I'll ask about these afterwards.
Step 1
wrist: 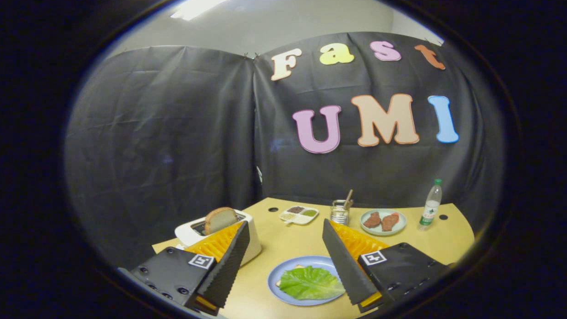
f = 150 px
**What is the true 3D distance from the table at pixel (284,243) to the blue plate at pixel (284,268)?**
It's about 15.1 cm.

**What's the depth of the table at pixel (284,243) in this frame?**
Estimated at 44.8 cm.

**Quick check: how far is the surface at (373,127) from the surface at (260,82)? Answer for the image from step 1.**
I get 92.2 cm.

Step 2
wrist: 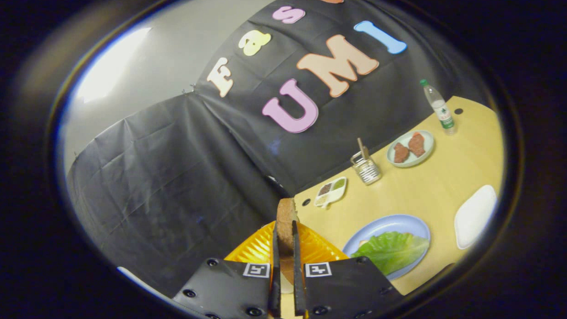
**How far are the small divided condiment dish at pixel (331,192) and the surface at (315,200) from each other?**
Looks like 8.8 cm.

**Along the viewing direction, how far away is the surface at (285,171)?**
104.9 cm.

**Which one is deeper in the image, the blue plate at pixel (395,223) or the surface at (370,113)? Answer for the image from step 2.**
It would be the surface at (370,113).

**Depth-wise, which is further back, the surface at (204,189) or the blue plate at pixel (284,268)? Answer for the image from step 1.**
Looks like the surface at (204,189).

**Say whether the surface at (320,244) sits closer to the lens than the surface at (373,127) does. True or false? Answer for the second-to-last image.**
True.

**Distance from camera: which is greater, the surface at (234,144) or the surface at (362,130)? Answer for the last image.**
The surface at (234,144).

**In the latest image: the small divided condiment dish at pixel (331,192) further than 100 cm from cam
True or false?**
False.

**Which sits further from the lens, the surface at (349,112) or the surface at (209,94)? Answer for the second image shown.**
The surface at (209,94), by depth.

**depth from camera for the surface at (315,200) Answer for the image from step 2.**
67.0 cm, roughly.

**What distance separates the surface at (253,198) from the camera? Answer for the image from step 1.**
106.2 cm.

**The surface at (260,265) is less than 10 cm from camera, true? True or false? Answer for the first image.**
False.

